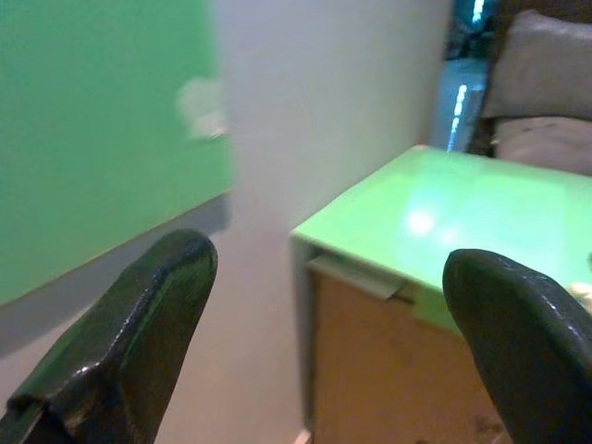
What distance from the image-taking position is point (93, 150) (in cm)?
24.6

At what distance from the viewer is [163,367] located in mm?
72

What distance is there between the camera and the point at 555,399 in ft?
0.21

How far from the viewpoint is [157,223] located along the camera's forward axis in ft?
1.00

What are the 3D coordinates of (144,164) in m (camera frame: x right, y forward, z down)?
(-0.115, 0.278, -0.045)

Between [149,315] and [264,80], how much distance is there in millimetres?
350

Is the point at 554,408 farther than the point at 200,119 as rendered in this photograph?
No

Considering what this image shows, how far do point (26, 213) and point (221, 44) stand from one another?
19.9 centimetres

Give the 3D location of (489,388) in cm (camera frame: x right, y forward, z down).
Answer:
(4.2, 8.2, 3.6)

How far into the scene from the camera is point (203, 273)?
0.09 metres

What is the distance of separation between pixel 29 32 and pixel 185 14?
0.10 m

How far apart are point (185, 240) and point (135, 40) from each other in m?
0.22

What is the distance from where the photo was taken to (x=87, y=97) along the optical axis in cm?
23.3

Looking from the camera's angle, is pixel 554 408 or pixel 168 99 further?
pixel 168 99

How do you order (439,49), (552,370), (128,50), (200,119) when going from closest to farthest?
1. (552,370)
2. (128,50)
3. (200,119)
4. (439,49)

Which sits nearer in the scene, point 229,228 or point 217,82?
point 217,82

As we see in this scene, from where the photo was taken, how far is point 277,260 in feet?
1.65

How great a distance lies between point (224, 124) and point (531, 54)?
871 millimetres

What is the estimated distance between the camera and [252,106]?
1.221 ft

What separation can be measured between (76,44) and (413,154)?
68.5cm

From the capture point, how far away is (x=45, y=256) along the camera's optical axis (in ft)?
0.79

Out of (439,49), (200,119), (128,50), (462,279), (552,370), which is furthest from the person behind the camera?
(439,49)

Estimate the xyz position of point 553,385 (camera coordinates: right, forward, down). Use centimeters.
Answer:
(4.3, 6.3, 2.7)
